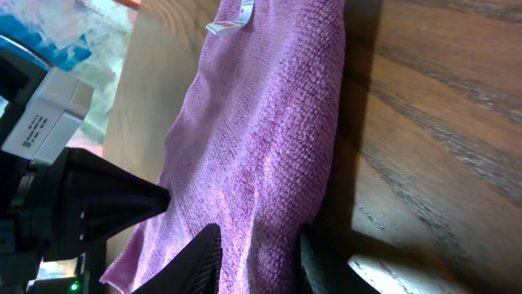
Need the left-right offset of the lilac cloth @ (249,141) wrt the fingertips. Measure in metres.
0.004 m left.
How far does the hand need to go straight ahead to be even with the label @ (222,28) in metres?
0.119 m.
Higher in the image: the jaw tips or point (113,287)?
The jaw tips.
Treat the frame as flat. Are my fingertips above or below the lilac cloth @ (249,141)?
Below.
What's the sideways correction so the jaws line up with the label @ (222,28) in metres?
0.025 m left.
